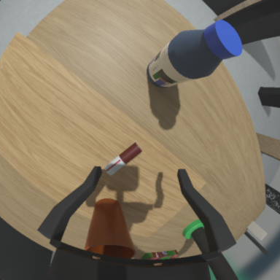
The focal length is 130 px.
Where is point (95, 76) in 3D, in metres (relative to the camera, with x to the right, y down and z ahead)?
(-0.068, -0.096, 0.164)

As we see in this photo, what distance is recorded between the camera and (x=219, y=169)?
0.268 m

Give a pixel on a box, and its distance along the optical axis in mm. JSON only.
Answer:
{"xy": [160, 255], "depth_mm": 318}

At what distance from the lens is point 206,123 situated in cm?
22.4

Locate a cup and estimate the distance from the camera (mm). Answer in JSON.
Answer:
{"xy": [109, 231], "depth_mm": 140}

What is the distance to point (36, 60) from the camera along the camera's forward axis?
130 mm

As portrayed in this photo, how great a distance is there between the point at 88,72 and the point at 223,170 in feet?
1.212

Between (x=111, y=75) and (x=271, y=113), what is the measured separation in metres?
2.760

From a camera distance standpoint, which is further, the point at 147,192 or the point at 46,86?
the point at 147,192

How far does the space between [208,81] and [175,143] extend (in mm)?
140

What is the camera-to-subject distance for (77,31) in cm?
13.3

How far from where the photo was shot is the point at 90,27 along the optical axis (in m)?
0.136

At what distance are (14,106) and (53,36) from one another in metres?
0.139

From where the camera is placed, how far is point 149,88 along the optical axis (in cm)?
18.6

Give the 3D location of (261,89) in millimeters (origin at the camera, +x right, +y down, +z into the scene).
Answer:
(1751, -745, 1096)

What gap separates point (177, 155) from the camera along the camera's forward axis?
228 millimetres

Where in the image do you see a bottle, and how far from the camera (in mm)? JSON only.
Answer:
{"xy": [194, 54], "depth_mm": 77}

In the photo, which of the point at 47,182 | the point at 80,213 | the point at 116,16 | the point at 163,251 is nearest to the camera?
the point at 116,16

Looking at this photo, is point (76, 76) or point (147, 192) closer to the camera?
point (76, 76)

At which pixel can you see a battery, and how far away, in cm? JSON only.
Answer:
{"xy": [123, 159], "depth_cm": 18.8}

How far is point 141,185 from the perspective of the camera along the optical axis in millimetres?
229
